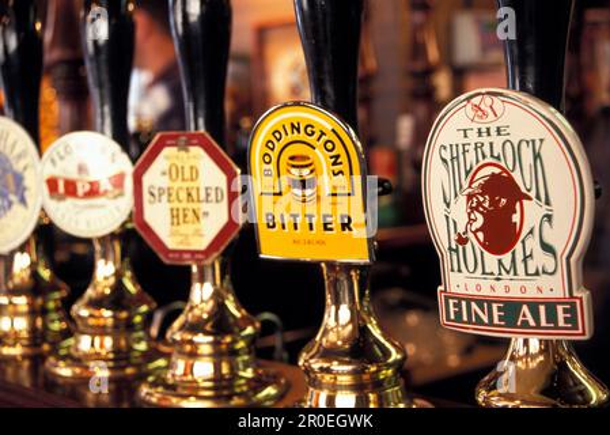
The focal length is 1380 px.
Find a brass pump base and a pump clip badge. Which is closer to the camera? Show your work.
Brass pump base: pixel (213, 352), depth ≈ 93.5 cm
Pump clip badge: pixel (510, 216), depth ≈ 73.5 cm
Comparison: 73.5 < 93.5
Closer: pump clip badge
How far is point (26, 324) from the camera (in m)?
1.130
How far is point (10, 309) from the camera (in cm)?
113.6
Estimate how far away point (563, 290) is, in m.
0.722
